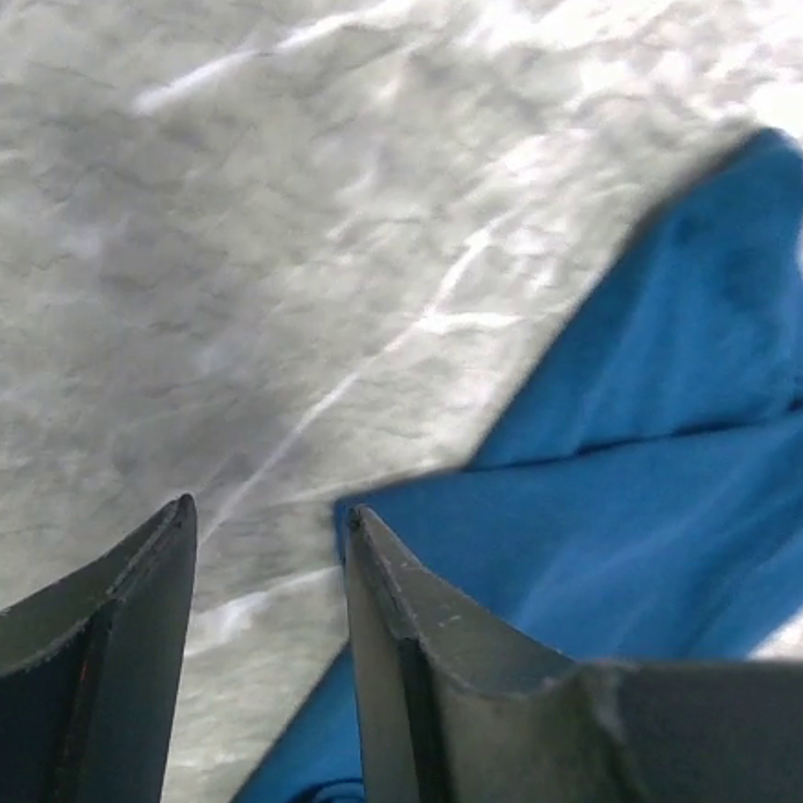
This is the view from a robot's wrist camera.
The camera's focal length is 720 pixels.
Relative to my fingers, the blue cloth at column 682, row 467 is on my right.
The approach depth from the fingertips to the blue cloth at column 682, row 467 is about 6 centimetres.
